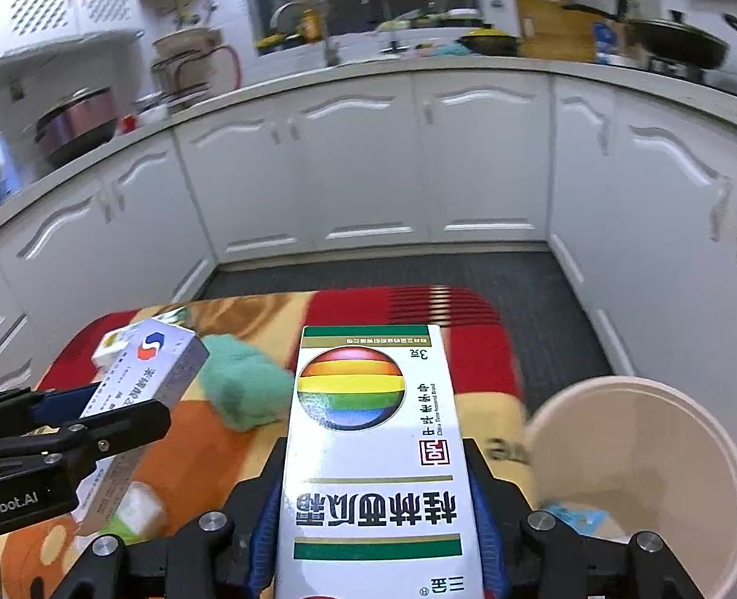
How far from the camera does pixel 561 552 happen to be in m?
0.06

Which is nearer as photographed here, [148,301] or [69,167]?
[69,167]

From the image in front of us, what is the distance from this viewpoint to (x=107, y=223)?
939 mm

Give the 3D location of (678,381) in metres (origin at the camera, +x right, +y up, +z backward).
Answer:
(0.570, -0.125, -0.509)

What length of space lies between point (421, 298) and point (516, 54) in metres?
1.43

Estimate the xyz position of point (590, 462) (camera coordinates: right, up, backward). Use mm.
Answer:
(284, -197, -387)

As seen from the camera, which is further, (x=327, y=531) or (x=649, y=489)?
(x=649, y=489)

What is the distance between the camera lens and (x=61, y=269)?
76.0cm

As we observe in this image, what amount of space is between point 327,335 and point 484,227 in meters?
1.36

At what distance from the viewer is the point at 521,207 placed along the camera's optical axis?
131.2 cm

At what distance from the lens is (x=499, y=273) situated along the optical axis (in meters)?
1.31

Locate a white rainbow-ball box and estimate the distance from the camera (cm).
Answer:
(375, 482), 9.0 cm

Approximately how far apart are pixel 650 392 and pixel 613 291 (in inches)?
23.67

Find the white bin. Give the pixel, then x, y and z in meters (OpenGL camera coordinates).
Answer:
[648,470], at (0.351, -0.196, -0.338)

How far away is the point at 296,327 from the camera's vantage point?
0.37 metres

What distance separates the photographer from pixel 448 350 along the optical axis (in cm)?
30.9

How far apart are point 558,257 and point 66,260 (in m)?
1.55

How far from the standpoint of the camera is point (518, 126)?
1.13 metres
